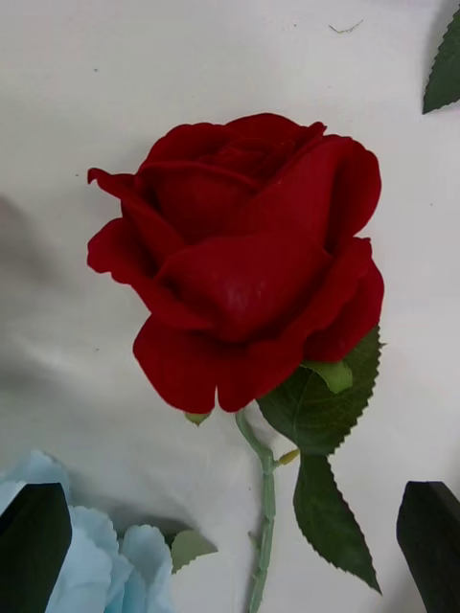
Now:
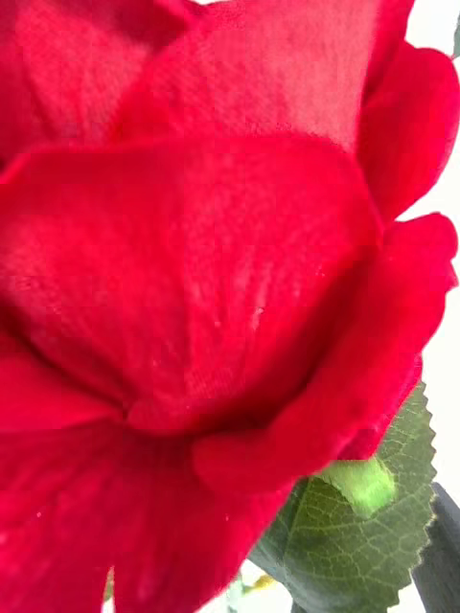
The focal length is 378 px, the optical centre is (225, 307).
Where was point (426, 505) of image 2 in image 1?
[370, 389]
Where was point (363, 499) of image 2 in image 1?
[334, 382]
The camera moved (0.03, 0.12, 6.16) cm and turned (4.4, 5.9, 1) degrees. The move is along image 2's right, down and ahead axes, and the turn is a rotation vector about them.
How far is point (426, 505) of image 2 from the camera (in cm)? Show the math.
Match in image 1: (370, 389)
Lens distortion: small
Without the rotation = (370, 389) rotated by (-4.4, -5.9, -1) degrees = (331, 414)
Disparity in x = 331 - 426 = -95 px
Pixels from centre = 331 - 225 = 106 px
Depth = (focal length * move right - pixels from centre * move ahead) / disparity = (378 * 0.03 - 106 * 6.16) / (-95) = (11.34 - 652.96) / (-95) = -641.62 / (-95) = 6.8 cm
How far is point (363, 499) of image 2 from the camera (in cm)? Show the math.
Match in image 1: (334, 382)
Lens distortion: small
Without the rotation = (334, 382) rotated by (-4.4, -5.9, -1) degrees = (296, 409)
Disparity in y = 409 - 499 = -90 px
Pixels from centre = 409 - 307 = 102 px
Depth = (focal length * move down - pixels from centre * move ahead) / disparity = (378 * 0.12 - 102 * 6.16) / (-90) = (45.36 - 628.32) / (-90) = -582.96 / (-90) = 6.5 cm
